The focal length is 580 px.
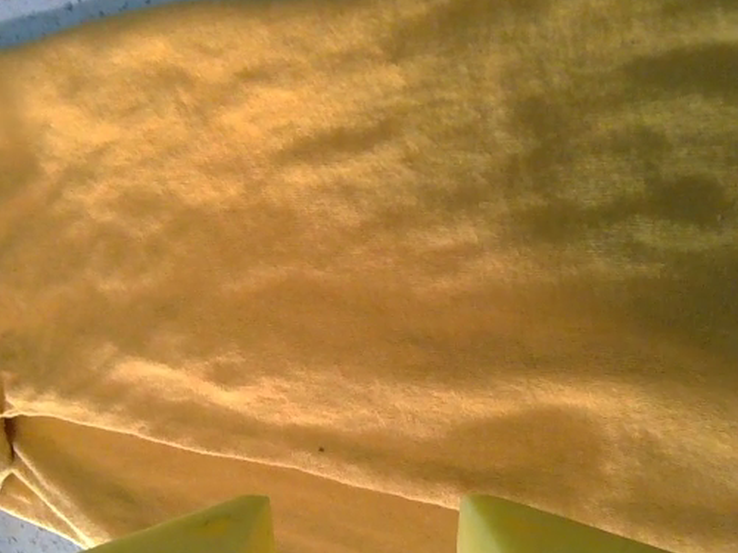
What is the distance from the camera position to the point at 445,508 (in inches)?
5.81

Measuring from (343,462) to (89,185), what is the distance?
113 millimetres

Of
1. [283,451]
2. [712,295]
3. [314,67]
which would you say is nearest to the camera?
[712,295]

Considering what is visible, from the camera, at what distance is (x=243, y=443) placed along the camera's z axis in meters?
0.172

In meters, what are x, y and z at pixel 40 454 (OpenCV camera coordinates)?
(-0.134, 0.073, 0.227)

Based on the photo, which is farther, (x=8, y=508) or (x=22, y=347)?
(x=8, y=508)

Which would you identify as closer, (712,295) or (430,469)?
(712,295)

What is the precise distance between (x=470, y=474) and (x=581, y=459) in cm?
2.7

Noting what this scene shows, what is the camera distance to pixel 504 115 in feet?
0.377

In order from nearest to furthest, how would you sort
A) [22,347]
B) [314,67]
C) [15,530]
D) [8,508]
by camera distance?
[314,67] < [22,347] < [8,508] < [15,530]

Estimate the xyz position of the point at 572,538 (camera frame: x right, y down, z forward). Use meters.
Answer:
(0.026, 0.033, 0.072)

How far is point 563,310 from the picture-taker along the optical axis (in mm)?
119

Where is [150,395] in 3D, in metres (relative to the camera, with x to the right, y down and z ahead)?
(-0.071, 0.039, 0.184)

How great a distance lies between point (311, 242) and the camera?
142 millimetres

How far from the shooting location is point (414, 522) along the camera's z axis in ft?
0.507

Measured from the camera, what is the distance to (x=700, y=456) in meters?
0.116

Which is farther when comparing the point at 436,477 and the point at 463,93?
the point at 436,477

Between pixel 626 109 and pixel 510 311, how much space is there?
0.045 meters

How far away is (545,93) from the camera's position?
0.110m

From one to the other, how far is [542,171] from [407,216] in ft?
0.100

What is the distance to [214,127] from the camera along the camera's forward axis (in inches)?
5.76

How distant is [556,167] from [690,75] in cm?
2.6

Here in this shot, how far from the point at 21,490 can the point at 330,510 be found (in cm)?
16.7
